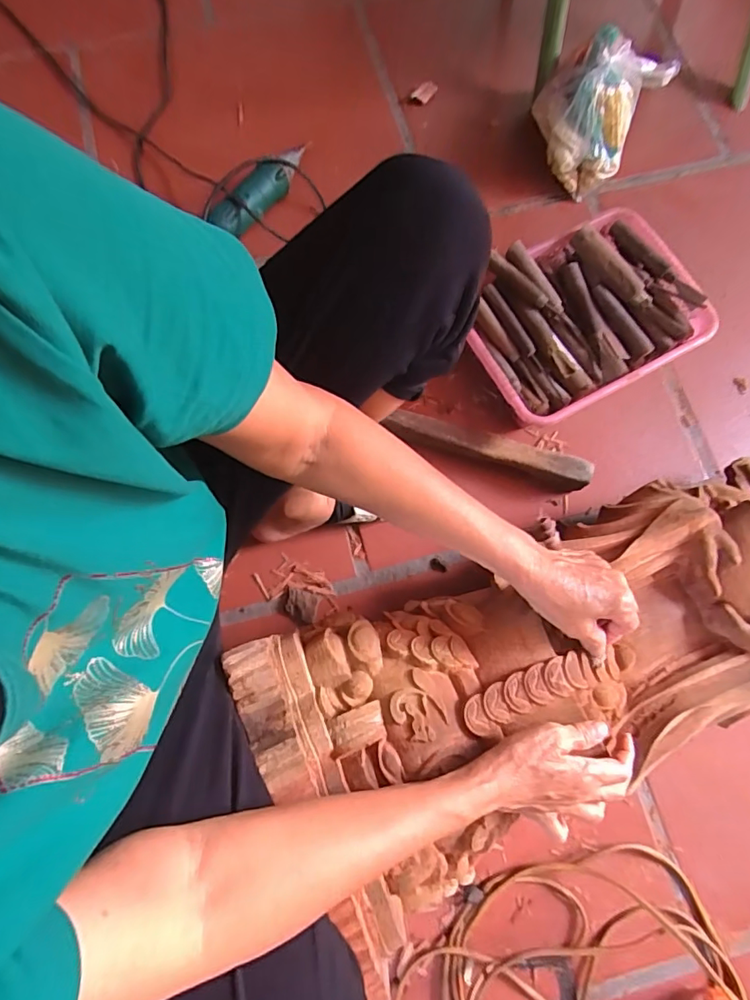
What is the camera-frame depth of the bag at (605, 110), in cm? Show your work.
Edges: (631, 41), (551, 173)
True size across the line of sight ≈ 23.9 cm
Size in pixels = √((631 - 551)² + (173 - 41)²) = 154 px
Focal length ≈ 500 px
Distance = focal length · true size / size in pixels = 500 · 23.9 / 154 = 77.6 cm
